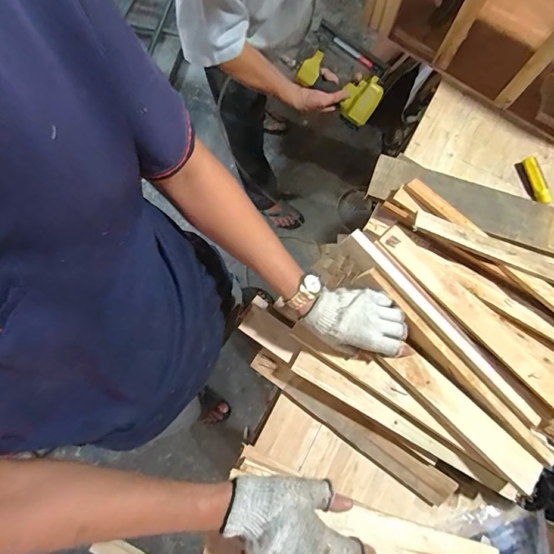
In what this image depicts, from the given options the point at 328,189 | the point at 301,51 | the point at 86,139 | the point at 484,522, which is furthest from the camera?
the point at 328,189

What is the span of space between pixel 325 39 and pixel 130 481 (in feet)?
3.005

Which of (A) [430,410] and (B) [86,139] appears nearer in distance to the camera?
(B) [86,139]

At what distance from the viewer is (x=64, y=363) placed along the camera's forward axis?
0.291m

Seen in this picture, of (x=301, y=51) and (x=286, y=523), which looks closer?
(x=286, y=523)

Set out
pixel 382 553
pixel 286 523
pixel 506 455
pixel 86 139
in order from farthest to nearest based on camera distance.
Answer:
pixel 506 455
pixel 382 553
pixel 286 523
pixel 86 139

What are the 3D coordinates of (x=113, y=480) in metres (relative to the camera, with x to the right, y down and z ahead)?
(-0.171, 0.212, 0.370)

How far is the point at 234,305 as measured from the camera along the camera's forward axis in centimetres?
67.3

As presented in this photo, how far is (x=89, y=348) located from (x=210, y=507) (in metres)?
0.212

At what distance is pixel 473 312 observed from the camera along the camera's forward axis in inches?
21.40

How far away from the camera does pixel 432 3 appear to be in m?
0.770

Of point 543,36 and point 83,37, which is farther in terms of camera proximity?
point 543,36

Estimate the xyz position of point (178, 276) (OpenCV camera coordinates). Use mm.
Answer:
(-115, -1, 421)

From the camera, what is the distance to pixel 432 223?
59.3cm

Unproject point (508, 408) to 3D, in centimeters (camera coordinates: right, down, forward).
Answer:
(32.3, 18.4, 52.0)

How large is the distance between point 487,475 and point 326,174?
1253 mm

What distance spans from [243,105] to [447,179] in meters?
0.708

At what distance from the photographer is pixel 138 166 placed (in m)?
0.332

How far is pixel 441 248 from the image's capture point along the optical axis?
24.73 inches

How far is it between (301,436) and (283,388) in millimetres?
84

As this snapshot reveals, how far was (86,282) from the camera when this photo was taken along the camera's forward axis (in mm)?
302

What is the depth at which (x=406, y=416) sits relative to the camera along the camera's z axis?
1.820 feet

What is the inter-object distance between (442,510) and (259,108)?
3.797 ft
